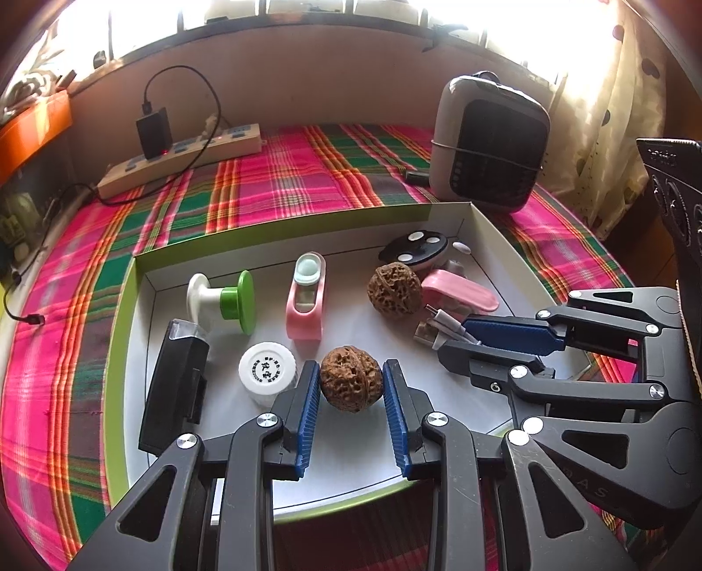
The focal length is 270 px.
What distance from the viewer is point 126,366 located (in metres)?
0.10

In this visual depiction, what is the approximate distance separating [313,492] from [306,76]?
508 millimetres

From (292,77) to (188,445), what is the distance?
48.4cm

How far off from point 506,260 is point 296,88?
0.42 m

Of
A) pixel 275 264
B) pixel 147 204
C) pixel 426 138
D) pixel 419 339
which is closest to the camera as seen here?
pixel 419 339

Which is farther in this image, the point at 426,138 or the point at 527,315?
the point at 426,138

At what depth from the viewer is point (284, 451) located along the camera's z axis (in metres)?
0.07

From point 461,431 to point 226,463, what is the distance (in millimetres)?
70

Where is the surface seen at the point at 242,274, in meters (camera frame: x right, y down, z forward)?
(-0.053, -0.012, 0.126)

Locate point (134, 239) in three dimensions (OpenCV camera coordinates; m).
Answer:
(-0.203, -0.056, 0.191)

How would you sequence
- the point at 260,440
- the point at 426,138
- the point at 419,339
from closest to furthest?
1. the point at 260,440
2. the point at 419,339
3. the point at 426,138

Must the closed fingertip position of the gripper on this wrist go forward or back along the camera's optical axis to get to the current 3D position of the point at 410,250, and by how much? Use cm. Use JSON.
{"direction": "forward", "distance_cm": 3.8}

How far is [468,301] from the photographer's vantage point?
0.14m

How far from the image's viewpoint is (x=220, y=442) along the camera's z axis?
0.07m

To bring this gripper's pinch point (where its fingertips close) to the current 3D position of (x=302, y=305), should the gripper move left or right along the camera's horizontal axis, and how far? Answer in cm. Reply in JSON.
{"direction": "left", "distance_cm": 2.4}

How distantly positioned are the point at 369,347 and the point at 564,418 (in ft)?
0.34

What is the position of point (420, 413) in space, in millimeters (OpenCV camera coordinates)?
(24, 39, 84)

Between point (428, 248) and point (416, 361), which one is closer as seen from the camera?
point (416, 361)

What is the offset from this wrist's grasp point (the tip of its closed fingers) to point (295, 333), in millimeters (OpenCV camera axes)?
(-27, -18, 1)

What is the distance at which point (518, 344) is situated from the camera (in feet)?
0.39

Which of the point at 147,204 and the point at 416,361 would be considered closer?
the point at 416,361

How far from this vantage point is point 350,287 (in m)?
0.17

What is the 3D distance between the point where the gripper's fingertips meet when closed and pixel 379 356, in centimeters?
1.9

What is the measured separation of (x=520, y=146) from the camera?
0.18m

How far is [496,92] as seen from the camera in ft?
0.50

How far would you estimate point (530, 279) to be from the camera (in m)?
0.14

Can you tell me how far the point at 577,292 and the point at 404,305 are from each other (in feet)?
0.34
